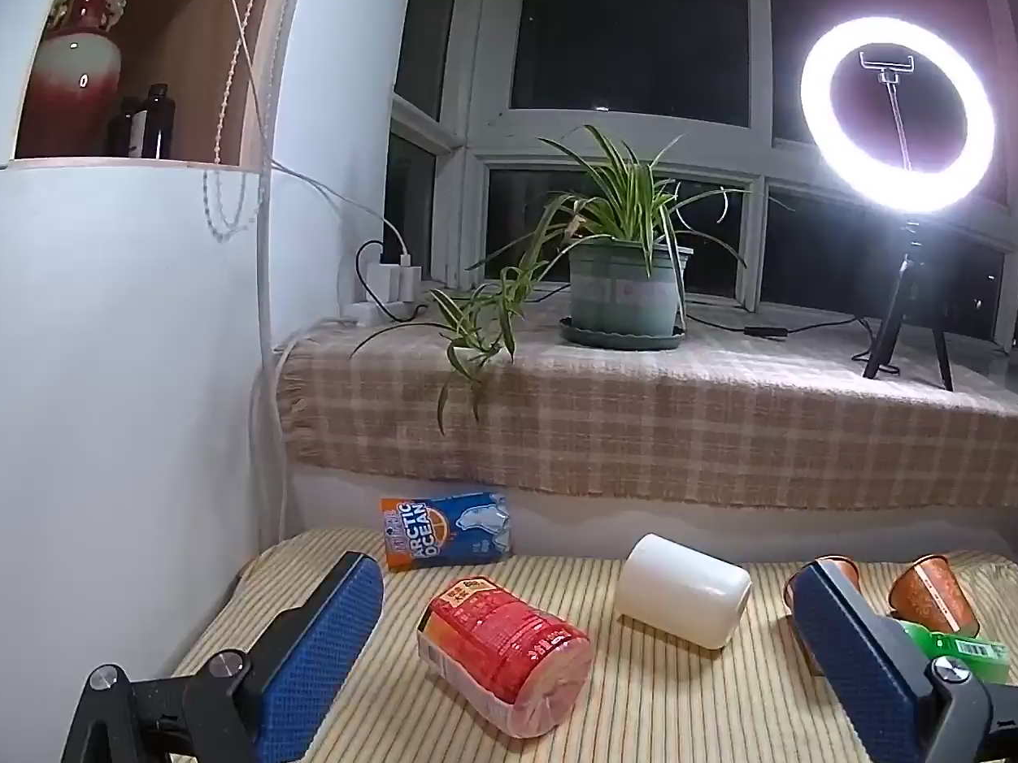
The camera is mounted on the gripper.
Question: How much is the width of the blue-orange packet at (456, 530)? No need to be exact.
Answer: Just about 6 centimeters.

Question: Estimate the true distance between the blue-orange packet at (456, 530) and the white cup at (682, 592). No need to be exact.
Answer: Roughly 21 centimeters.

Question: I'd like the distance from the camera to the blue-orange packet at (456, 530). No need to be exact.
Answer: It's 44 centimeters away.

